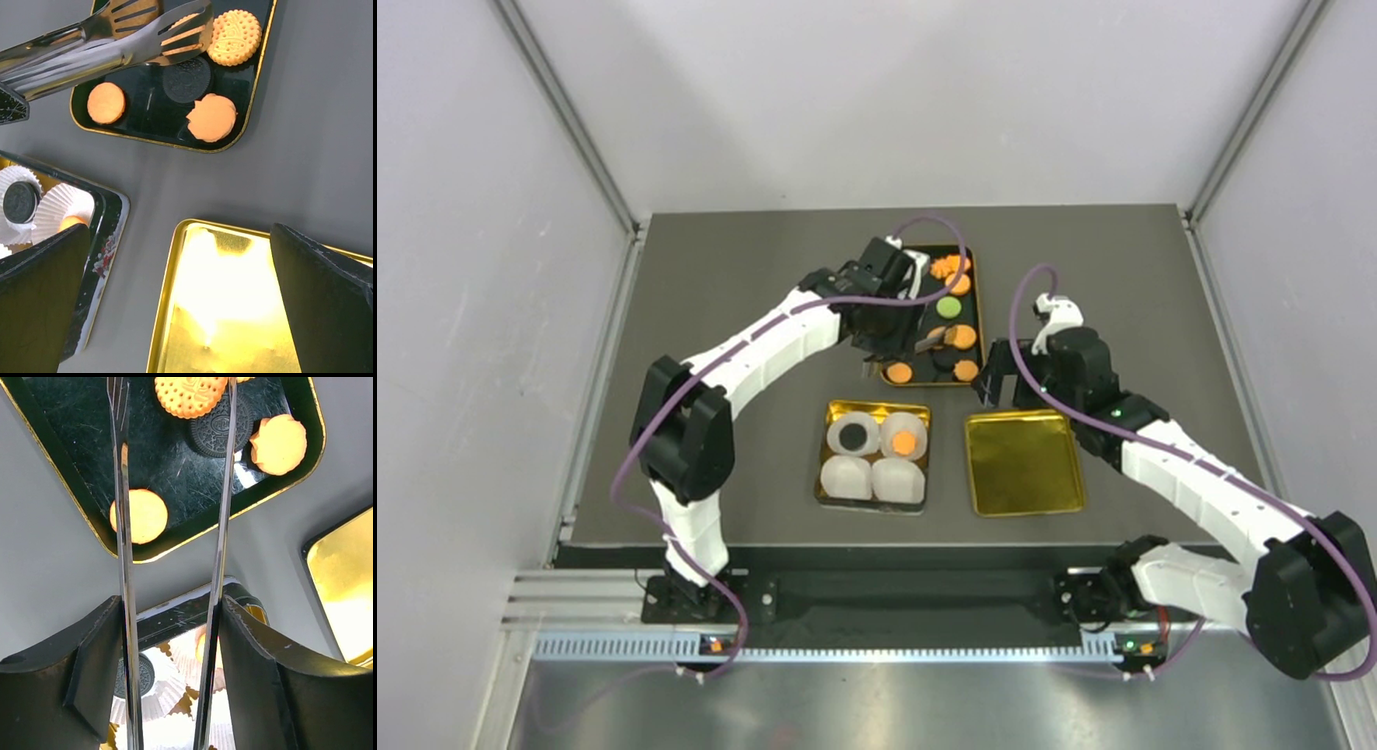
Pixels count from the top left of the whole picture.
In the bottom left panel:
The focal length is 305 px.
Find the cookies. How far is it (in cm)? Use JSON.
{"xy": [189, 393], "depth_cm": 19.6}
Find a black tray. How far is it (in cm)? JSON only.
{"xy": [70, 462], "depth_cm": 22.0}
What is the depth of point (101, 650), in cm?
10.1
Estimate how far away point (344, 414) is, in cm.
23.8
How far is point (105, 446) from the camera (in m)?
0.221
